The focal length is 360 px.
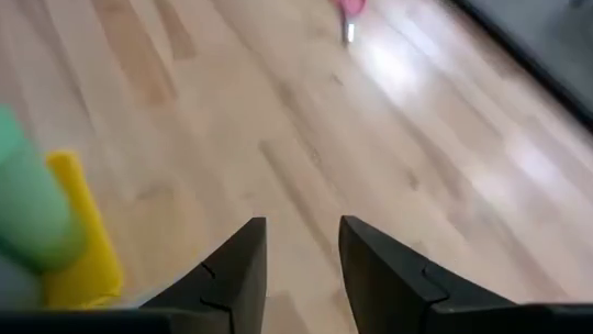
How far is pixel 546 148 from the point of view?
486 mm

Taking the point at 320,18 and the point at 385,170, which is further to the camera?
the point at 320,18

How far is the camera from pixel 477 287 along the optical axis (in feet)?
0.214

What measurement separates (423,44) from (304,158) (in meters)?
0.289

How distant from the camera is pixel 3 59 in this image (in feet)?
1.114

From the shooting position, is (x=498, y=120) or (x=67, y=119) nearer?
(x=67, y=119)

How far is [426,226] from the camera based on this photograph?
1.237ft

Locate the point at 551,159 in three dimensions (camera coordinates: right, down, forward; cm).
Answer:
(33.5, -0.9, 47.8)

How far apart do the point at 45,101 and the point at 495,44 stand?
620mm

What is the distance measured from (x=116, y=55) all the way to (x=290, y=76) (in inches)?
7.64

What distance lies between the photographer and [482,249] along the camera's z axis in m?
0.381

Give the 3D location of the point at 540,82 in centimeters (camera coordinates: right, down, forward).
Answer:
(37.2, -12.8, 55.8)

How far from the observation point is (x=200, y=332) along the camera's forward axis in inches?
1.65

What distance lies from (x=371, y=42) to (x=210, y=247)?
361 mm

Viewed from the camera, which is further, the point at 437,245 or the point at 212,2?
the point at 212,2

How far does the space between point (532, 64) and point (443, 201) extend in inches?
13.32

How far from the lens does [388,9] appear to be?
55.2 cm

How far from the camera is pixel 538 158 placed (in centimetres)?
47.3

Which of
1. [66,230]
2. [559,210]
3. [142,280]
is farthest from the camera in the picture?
[559,210]

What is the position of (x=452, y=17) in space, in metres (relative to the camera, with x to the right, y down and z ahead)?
(0.250, -0.240, 0.584)

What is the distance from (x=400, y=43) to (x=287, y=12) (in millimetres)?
167

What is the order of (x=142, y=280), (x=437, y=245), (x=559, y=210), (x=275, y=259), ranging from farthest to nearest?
1. (x=559, y=210)
2. (x=437, y=245)
3. (x=275, y=259)
4. (x=142, y=280)

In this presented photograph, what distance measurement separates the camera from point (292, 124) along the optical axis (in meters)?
0.397
